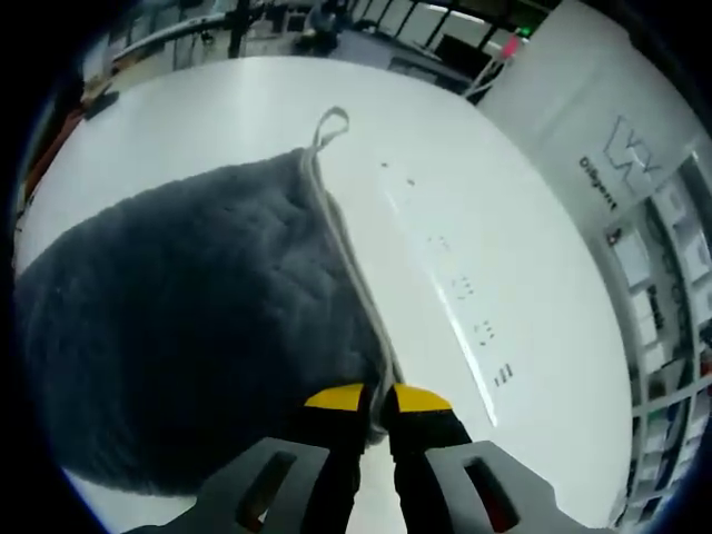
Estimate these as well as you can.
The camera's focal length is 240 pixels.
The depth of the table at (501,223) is 26.2 cm.
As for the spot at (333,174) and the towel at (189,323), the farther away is the spot at (333,174).
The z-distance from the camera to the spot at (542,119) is 134.2 cm.
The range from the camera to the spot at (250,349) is 10.3 cm.
